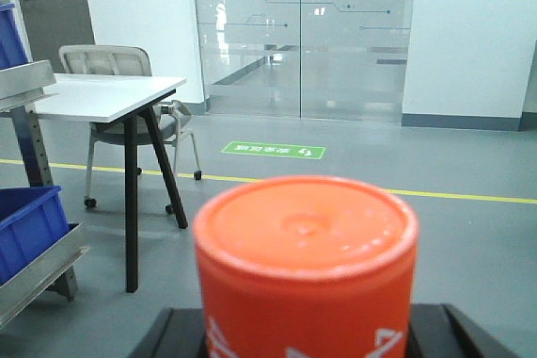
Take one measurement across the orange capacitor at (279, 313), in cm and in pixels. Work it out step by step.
Actual size ≈ 3.7 cm
Endpoints: (204, 313), (409, 313)
Size in pixels = 409 - 204 = 205 px
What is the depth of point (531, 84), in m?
3.75
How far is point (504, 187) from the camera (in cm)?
278.0
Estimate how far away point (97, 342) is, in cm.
159.5
